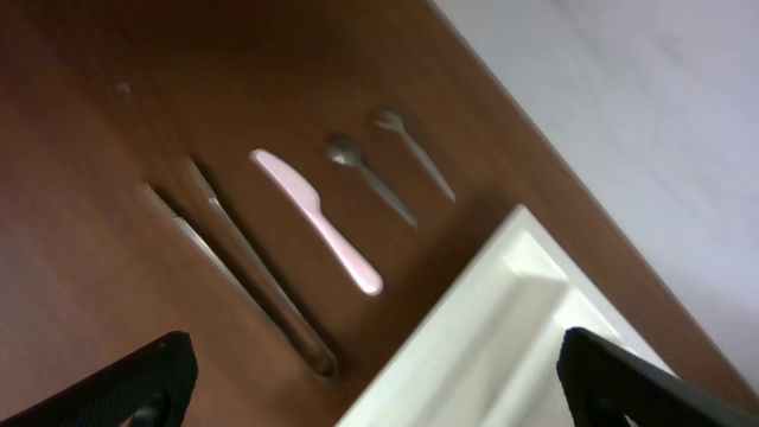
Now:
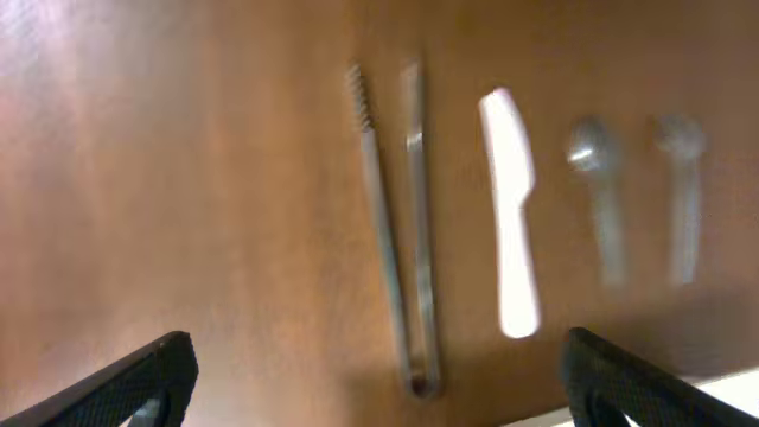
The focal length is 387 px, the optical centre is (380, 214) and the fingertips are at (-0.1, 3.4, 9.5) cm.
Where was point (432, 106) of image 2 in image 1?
[217, 181]
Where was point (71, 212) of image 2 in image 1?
out of view
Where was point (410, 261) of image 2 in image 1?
[268, 290]
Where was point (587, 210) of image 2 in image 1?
[366, 187]
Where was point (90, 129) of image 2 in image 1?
out of view
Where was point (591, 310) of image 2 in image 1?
[413, 250]
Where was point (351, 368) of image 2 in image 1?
[272, 392]
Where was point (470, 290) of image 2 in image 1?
[322, 282]
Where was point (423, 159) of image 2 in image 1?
[229, 216]
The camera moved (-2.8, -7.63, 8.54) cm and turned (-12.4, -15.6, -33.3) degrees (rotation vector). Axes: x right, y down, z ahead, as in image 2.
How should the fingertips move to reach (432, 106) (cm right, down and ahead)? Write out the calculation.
Match in image 1: (217, 181)
Lens distortion: small
With the camera's turn undone = (217, 181) rotated by (12.4, 15.6, 33.3) degrees = (387, 47)
Shift in y = 47 − 106 = -59 px
Pixels from centre = 47 − 214 = -167 px
Depth = (focal length × move down − pixels from centre × move ahead) / shift = (387 × (-7.63) − (-167) × 8.54) / (-59) = (-2952.81 − (-1426.18)) / (-59) = -1526.63 / (-59) = 25.9 cm
Right of the camera = (x − centre x) × depth / focal length = (432 − 380) × 25.9 / 387 = 3.5 cm
Down from the camera = (y − centre y) × depth / focal length = (106 − 214) × 25.9 / 387 = -7.2 cm
Offset = (right, down, depth) − fingertips = (3.5, -7.2, 25.9) − (-0.1, 3.4, 9.5) = (3.6, -10.6, 16.4) cm
Is that point where the fingertips would close? no
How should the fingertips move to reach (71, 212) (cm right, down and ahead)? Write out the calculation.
Match in image 1: out of view, so can't triangulate
Depth by eye ≈ 23.0 cm
Right of the camera ≈ -18.7 cm
Down from the camera ≈ -0.1 cm
Offset = (right, down, depth) − fingertips = (-18.7, -0.1, 23.0) − (-0.1, 3.4, 9.5) = (-18.6, -3.5, 13.5) cm
Is that point where the fingertips would close? no
